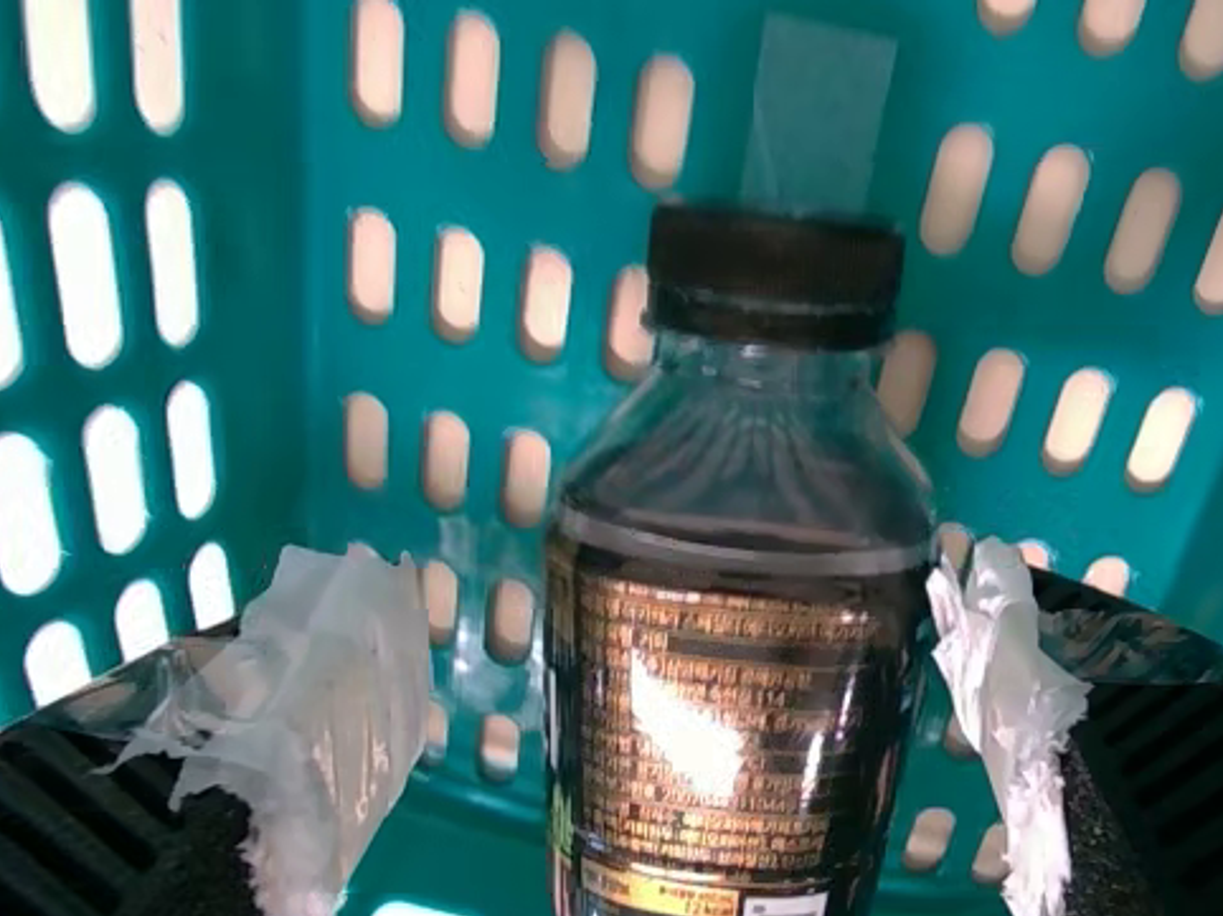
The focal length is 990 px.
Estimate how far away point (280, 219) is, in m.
0.188
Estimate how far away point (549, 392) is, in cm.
20.9
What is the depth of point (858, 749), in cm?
16.0
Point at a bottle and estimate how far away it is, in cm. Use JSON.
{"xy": [739, 546], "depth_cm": 14.5}
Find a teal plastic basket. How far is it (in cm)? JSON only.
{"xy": [181, 419], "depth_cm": 17.9}
